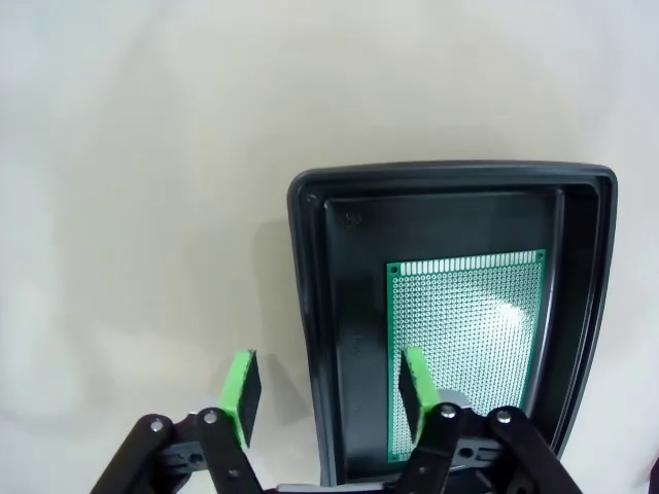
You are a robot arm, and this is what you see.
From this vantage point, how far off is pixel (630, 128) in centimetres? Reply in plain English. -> I'd say 14 centimetres.
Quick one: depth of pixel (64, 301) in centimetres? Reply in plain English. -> Depth: 16 centimetres.
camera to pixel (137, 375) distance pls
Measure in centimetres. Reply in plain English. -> 17 centimetres, roughly.
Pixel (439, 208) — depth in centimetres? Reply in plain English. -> Estimated at 15 centimetres.
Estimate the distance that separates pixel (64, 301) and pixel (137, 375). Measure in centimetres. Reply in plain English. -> 6 centimetres or so.
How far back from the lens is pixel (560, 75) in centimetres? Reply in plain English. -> 14 centimetres, roughly.
